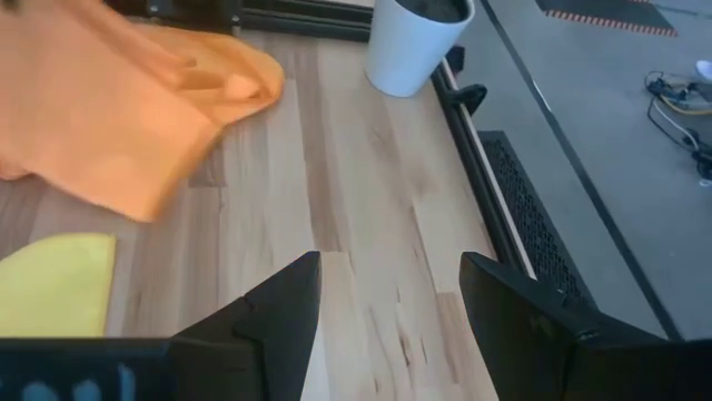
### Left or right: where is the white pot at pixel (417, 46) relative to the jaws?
Right.

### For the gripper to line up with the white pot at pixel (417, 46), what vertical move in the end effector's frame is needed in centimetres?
8.1 centimetres up.

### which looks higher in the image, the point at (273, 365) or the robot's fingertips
The robot's fingertips are higher in the image.

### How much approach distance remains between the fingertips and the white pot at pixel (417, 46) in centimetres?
Around 41.3 centimetres forward.

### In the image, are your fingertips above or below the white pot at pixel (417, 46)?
In the image, the fingertips are below the white pot at pixel (417, 46).

